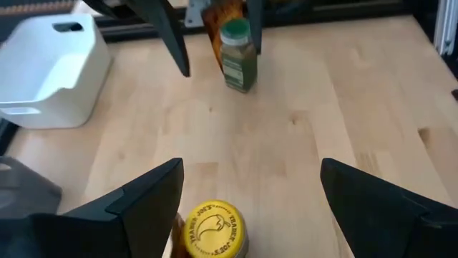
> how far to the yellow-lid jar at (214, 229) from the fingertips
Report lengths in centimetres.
That's about 9.3cm.
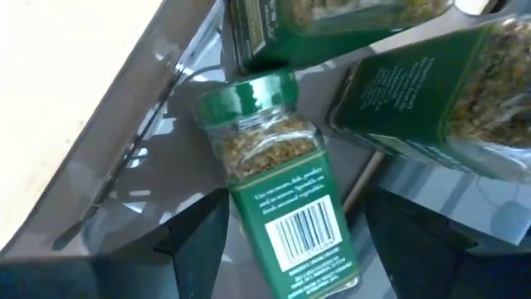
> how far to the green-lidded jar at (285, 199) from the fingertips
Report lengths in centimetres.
That's about 0.8cm.
